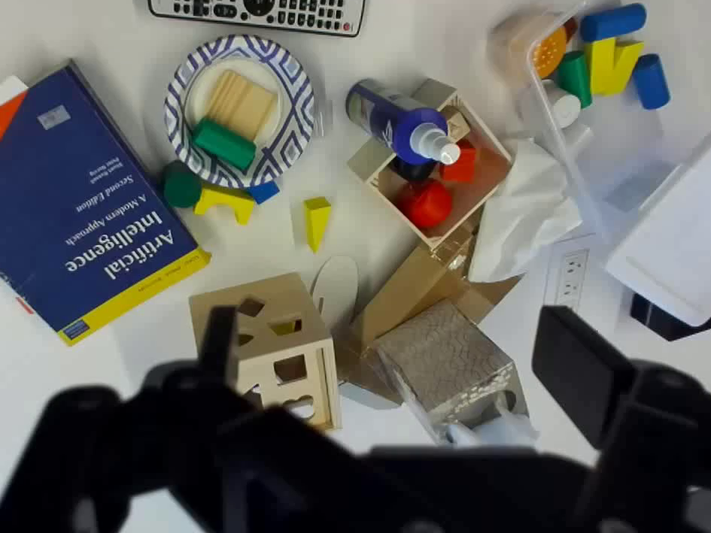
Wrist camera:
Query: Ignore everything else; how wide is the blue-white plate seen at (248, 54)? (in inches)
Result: 5.9 in.
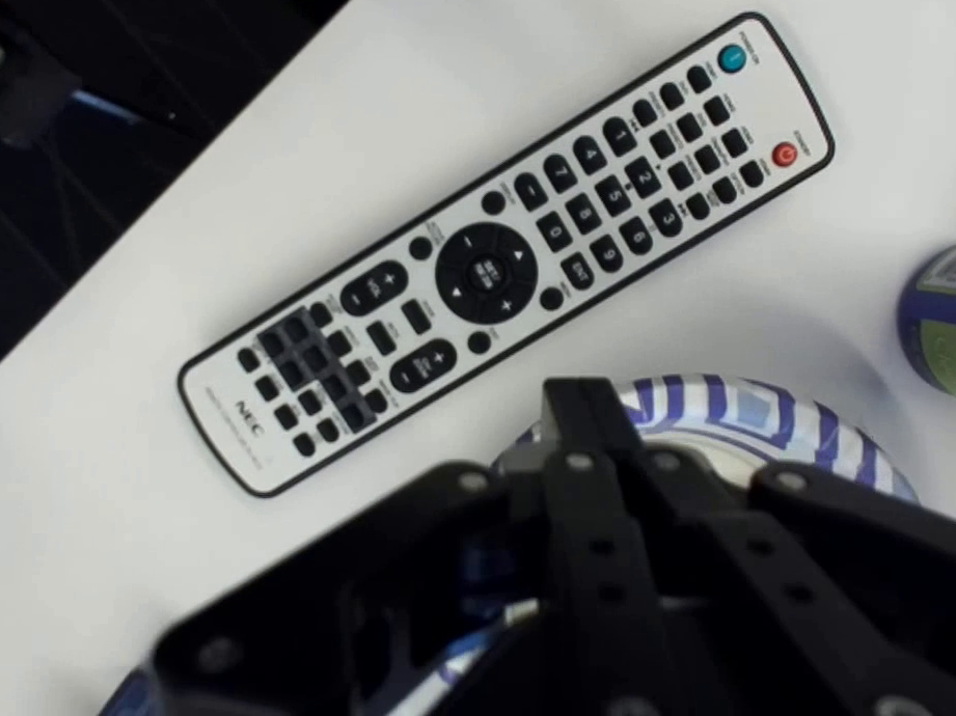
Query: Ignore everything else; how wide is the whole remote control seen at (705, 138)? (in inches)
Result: 1.9 in.
